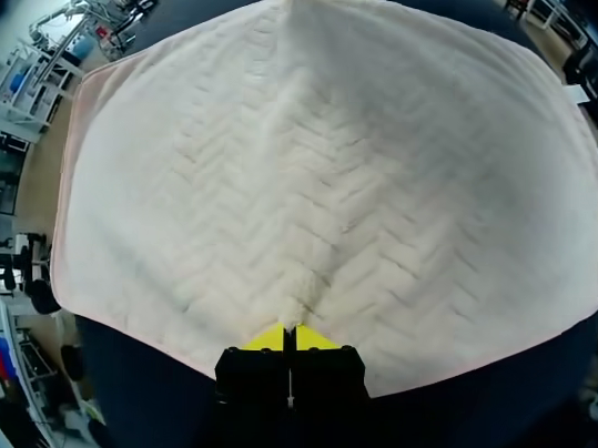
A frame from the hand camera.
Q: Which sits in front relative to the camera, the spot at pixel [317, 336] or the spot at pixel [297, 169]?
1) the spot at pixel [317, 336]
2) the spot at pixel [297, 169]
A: 1) the spot at pixel [317, 336]
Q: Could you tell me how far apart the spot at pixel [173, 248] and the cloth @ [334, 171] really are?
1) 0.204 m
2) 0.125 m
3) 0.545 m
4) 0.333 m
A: 2) 0.125 m
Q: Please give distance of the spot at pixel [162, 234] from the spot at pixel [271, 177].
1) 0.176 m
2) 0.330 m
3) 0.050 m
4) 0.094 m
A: 4) 0.094 m
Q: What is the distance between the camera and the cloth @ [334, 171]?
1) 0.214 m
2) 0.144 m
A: 2) 0.144 m
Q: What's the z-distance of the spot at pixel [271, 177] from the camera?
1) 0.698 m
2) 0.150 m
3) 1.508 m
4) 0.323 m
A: 2) 0.150 m
